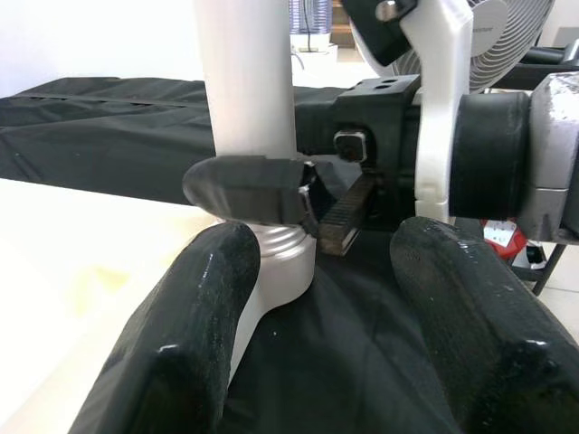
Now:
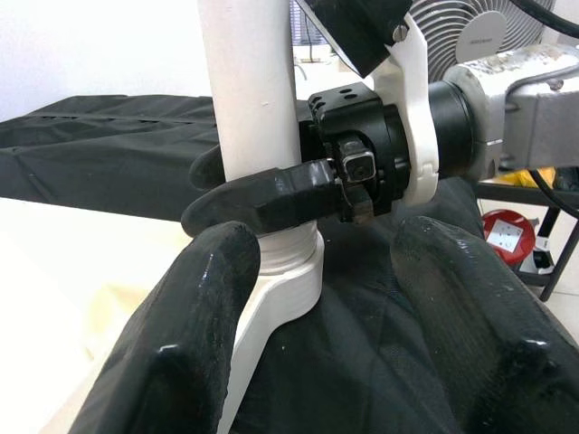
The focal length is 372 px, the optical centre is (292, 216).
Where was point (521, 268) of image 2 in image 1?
[514, 263]
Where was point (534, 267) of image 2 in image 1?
[526, 261]
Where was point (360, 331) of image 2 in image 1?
[355, 317]
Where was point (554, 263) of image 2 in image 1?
[546, 258]
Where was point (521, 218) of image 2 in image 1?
hidden
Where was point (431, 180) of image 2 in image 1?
moved
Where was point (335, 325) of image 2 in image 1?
[329, 311]
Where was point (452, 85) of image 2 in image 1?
moved
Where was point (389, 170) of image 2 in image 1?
moved
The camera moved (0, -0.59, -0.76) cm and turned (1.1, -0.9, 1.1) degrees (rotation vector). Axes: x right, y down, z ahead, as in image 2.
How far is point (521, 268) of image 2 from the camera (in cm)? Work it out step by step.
In image 1: (514, 263)
Lens distortion: small
Without the rotation = (514, 263) rotated by (-1.1, 0.9, -1.1) degrees = (524, 266)
Parallax in x = 524 - 521 = 3 px, too small to triangulate
Depth by eye ≈ 96.3 cm
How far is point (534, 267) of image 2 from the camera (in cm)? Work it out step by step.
In image 1: (526, 261)
Lens distortion: small
Without the rotation = (526, 261) rotated by (-1.1, 0.9, -1.1) degrees = (536, 264)
Parallax in y = 264 - 267 = -3 px, too small to triangulate
Depth by eye ≈ 95.7 cm
